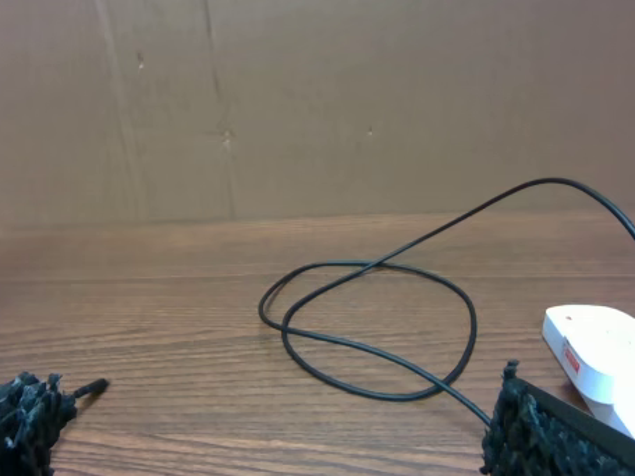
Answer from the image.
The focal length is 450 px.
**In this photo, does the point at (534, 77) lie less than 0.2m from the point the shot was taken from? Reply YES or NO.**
NO

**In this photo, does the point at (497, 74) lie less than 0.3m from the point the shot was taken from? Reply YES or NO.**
NO

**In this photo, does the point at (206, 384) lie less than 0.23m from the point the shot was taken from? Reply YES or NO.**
NO

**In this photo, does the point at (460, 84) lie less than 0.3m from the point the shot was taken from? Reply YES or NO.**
NO

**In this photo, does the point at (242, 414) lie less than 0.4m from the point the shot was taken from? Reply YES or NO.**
YES

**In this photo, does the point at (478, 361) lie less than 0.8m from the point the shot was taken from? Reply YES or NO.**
YES

